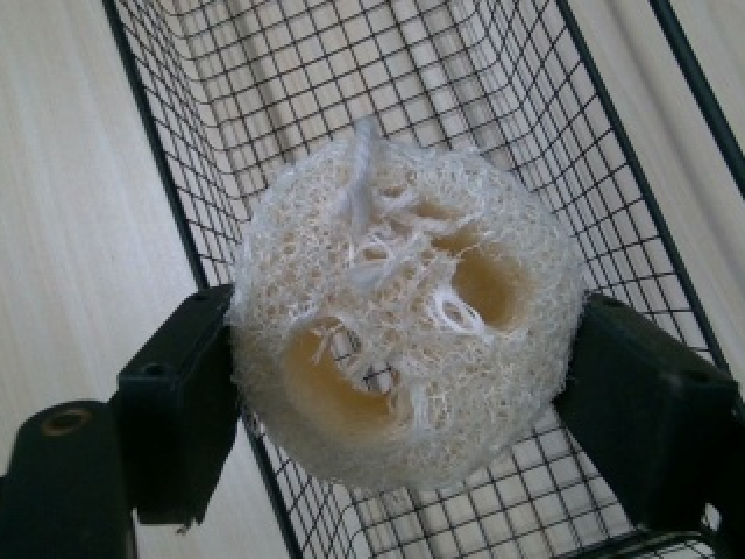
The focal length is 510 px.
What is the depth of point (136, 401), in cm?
6.6
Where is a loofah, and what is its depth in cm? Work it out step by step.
Position in the image: (406, 310)
Endpoints: (235, 275), (567, 358)
Apparent size = sqrt((567 - 235)**2 + (358 - 275)**2) = 342 px
True size ~ 5.1 cm
Distance from the camera = focal length * true size / apparent size = 510 * 5.1 / 342 = 7.6 cm
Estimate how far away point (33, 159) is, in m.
0.268
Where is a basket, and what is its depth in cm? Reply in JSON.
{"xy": [257, 75], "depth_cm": 25.6}
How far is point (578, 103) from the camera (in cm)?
23.2
